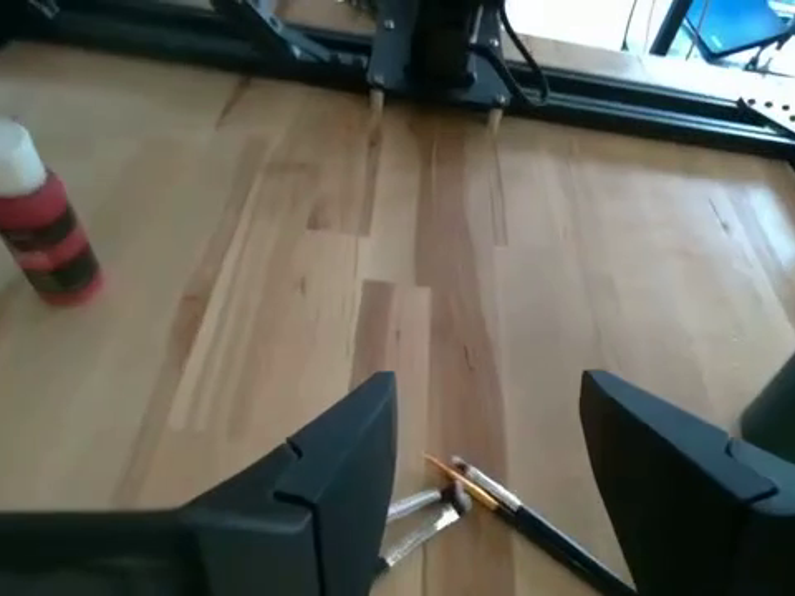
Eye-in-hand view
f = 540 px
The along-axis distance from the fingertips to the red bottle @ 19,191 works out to 14.6 cm.
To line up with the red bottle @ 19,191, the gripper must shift left.
